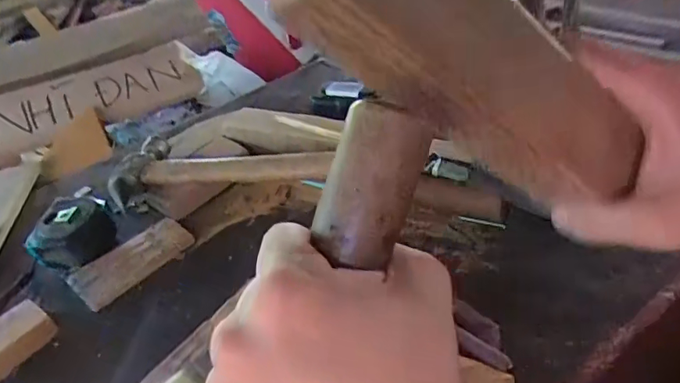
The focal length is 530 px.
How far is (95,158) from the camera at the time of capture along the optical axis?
0.763 meters

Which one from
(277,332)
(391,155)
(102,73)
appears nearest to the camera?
(277,332)

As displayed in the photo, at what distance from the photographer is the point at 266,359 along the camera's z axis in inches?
6.26

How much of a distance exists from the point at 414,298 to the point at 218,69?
69.9 cm

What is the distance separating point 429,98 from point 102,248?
0.406 m

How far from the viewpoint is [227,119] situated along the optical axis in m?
0.613

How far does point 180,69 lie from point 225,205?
358 millimetres

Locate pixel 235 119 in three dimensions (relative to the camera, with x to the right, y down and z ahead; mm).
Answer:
(-120, -82, 603)

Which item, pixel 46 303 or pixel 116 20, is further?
pixel 116 20

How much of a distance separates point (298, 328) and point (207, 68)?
0.716m

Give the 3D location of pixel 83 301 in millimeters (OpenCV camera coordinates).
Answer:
(-227, 97, 466)

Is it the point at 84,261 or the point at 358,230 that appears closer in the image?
the point at 358,230

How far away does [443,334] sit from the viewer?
0.177 metres

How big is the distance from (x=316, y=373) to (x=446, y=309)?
5.2 cm

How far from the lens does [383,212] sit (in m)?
0.184

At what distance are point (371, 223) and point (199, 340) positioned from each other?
24.9 centimetres

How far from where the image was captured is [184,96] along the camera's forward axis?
32.15 inches

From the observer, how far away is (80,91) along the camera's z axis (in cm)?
79.9

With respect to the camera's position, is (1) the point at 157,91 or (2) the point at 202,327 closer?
(2) the point at 202,327

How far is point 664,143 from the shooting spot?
25.1cm

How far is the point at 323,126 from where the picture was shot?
1.777 feet

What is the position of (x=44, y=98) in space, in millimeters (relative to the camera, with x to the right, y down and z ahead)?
(-439, -138, 783)

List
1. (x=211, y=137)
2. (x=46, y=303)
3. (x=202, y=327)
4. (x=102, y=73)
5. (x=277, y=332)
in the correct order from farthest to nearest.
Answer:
(x=102, y=73)
(x=211, y=137)
(x=46, y=303)
(x=202, y=327)
(x=277, y=332)
